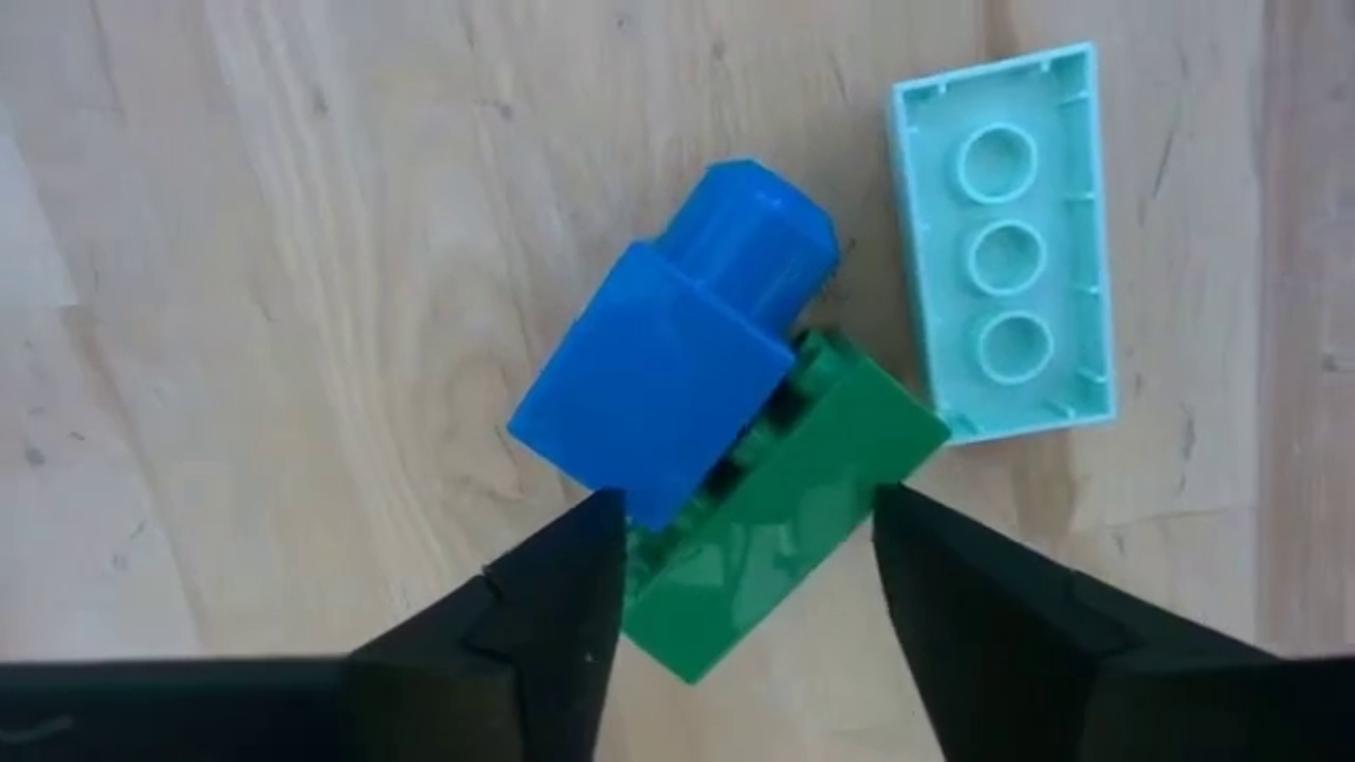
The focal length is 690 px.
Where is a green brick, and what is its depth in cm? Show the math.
Position in the image: (792, 511)
Edge pixels: (634, 642), (886, 371)
Span in pixels = √((886 - 634)² + (642 - 371)²) = 370 px
Physical span ≈ 6.8 cm
Depth = focal length × physical span / span in pixels = 690 × 6.8 / 370 = 12.7 cm
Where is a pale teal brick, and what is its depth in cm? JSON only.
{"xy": [1000, 244], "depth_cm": 11.6}
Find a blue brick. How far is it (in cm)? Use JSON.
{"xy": [678, 348], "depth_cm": 10.6}
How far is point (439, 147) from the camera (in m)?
0.13
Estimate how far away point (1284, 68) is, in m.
0.12
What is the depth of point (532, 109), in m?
0.13
